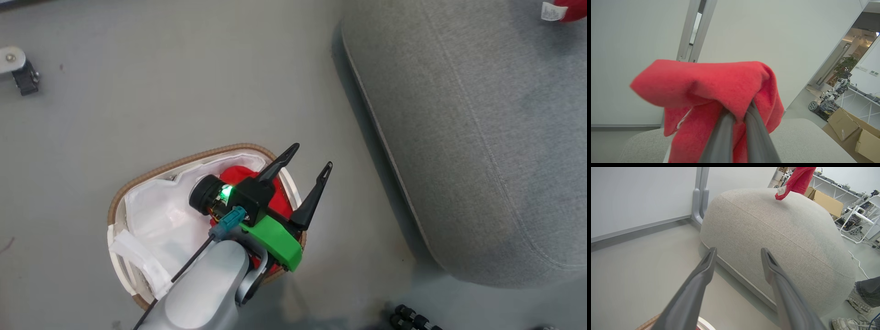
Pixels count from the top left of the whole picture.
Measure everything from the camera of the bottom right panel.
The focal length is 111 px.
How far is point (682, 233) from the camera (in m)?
0.66
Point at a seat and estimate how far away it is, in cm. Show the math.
Location: (782, 235)
Edges: (721, 193), (845, 299)
Span in the image = sqrt((845 - 721)**2 + (299 - 193)**2) = 163 px
Real span ~ 51.6 cm
Distance from the camera = focal length * real span / span in the image = 111 * 51.6 / 163 = 35.1 cm
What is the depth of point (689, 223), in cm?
73.7
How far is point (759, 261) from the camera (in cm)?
35.8
